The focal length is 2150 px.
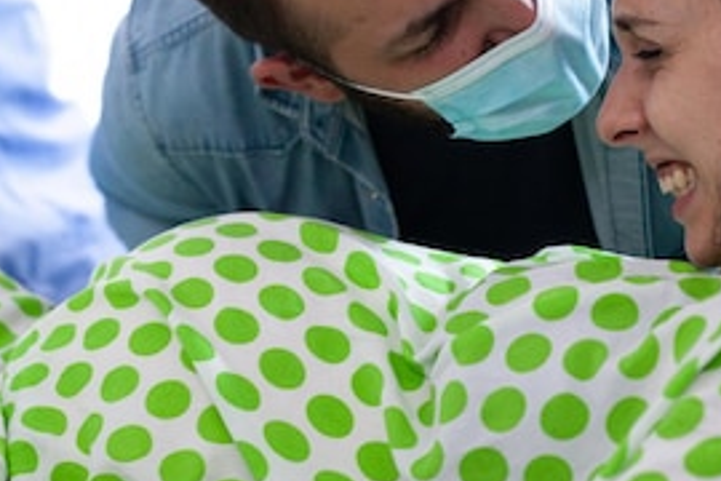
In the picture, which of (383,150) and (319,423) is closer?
(319,423)

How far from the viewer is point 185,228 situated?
1.27 m

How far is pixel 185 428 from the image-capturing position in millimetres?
1122

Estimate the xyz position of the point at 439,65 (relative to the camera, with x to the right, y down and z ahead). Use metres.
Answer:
(0.05, -0.11, 1.41)

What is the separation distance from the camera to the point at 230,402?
1122mm

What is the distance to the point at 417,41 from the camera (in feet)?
4.58

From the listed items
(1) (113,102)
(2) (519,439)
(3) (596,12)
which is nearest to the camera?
(2) (519,439)

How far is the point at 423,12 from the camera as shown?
136cm

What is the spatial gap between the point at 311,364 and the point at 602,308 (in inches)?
6.2

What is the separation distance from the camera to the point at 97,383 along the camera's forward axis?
117 cm

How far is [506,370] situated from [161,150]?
0.69m

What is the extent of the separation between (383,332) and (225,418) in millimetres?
102

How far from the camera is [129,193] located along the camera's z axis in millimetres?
1771

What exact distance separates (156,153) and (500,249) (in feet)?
0.95

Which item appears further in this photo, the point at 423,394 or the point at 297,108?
the point at 297,108

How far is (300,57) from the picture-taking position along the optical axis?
4.93ft

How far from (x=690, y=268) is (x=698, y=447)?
20cm

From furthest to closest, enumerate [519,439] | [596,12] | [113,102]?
[113,102] > [596,12] > [519,439]

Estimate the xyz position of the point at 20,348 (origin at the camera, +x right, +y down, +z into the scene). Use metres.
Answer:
(-0.20, 0.06, 1.27)

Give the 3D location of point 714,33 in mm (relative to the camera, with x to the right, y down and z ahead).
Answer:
(184, -108, 1120)

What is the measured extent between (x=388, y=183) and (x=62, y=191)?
0.42 meters

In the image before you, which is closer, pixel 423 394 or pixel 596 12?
pixel 423 394

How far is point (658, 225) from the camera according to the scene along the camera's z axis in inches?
61.5
